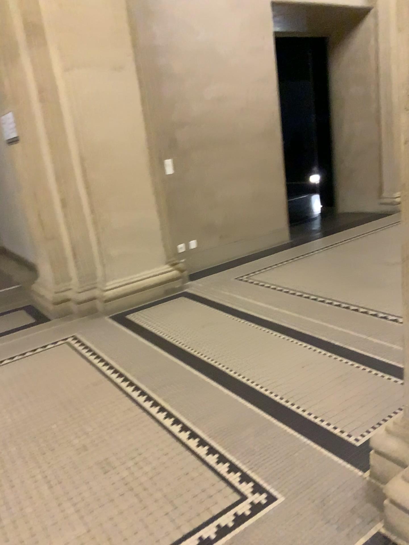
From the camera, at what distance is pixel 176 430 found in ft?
7.43

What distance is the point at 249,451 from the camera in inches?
80.0

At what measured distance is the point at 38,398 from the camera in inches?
109

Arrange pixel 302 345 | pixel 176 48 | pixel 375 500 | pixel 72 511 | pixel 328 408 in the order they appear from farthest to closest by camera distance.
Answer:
pixel 176 48
pixel 302 345
pixel 328 408
pixel 72 511
pixel 375 500

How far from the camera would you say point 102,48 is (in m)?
3.73

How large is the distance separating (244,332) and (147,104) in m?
2.45

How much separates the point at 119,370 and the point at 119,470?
3.22 ft

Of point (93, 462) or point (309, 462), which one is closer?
point (309, 462)

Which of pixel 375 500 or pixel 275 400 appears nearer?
pixel 375 500

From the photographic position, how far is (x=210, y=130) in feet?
16.2

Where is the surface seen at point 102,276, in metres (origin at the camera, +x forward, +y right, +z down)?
(4.12, -0.92, 0.09)

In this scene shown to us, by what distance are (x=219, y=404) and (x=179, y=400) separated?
239 mm

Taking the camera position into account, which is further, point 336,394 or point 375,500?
point 336,394

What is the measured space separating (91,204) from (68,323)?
3.47 feet

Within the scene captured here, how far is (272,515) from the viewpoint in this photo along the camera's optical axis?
5.53 feet

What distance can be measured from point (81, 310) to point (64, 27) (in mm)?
2358

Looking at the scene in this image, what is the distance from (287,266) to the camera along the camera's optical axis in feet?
15.3

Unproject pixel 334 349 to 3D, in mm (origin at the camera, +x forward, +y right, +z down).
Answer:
(2850, 823, 520)

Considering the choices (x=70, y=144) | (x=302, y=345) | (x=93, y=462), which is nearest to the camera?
(x=93, y=462)

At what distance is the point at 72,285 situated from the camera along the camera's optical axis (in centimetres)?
415

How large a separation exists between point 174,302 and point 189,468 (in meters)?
2.19

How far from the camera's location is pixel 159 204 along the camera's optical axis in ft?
14.5

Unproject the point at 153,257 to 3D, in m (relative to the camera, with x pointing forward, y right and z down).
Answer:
(4.32, -0.48, -0.08)
